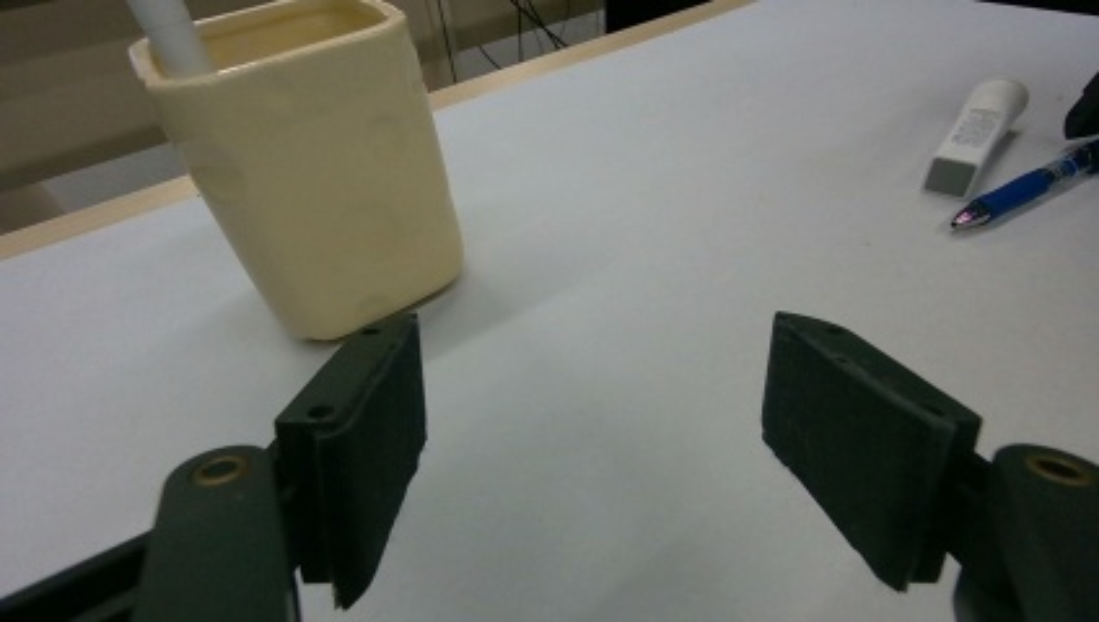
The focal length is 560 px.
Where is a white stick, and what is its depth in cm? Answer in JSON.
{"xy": [167, 27], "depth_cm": 15.2}
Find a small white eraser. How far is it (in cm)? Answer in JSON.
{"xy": [996, 97], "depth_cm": 28.6}
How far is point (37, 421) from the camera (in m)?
0.219
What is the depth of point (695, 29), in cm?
49.3
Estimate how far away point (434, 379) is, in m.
0.214
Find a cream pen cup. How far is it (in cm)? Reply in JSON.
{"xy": [299, 128], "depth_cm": 17.5}
